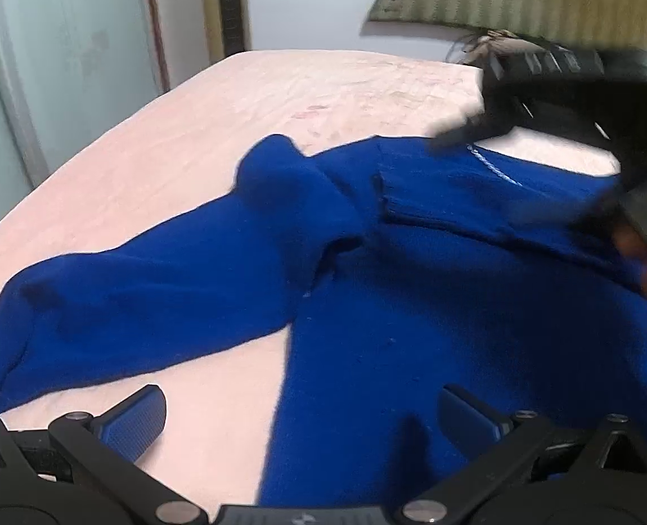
How far into the scene is the point at (118, 362), counting from the camera, in cm? Digits only.
Answer: 18.9
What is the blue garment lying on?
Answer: A pale pink bed cover.
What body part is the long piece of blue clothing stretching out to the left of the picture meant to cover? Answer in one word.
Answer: Arm
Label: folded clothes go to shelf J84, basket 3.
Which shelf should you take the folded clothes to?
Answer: The folded clothes should go to shelf J84.
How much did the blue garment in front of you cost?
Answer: Can't tell from the photo.
What's the camera's distance to the point at (35, 130), in cm? Digits only.
Answer: 73.9
